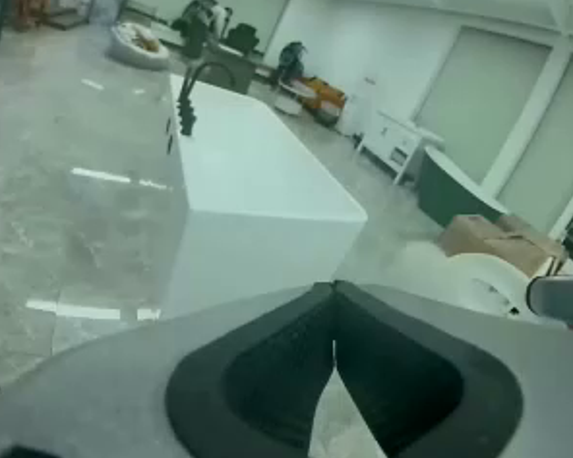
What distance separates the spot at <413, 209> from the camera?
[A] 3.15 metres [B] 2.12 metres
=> A
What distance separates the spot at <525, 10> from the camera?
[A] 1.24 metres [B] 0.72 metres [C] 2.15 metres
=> C
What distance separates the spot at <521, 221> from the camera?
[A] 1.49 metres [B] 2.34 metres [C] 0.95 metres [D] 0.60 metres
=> B
